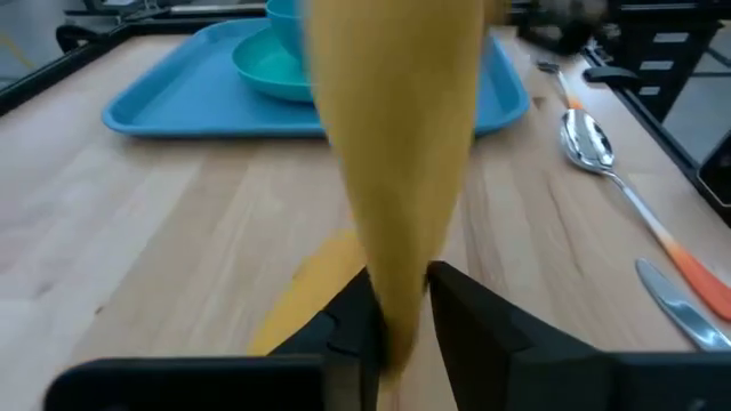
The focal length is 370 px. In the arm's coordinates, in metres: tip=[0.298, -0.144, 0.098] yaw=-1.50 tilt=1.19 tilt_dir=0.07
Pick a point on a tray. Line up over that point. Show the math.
Tray: pixel (189, 102)
Where the gripper would land: below the image
Gap right in the image ≈ -0.229 m
Gap up in the image ≈ 0.354 m
Image right, in the arm's axes = (cos(yaw), sin(yaw)) = (cos(-1.50), sin(-1.50)) = (0.071, -0.997)
Image up, in the arm's axes = (-sin(yaw), cos(yaw)) = (0.997, 0.071)
Move = gap right · image right + gap up · image up = -0.229 · (0.071, -0.997) + 0.354 · (0.997, 0.071) = (0.337, 0.253) m
New position = tip + move = (0.298, -0.144) + (0.337, 0.253) = (0.635, 0.109) m
Distance to move = √(0.337² + 0.253²) = 0.421 m
Lined up before moving (within 0.02 m)? 0.421 ≥ 0.02, so no
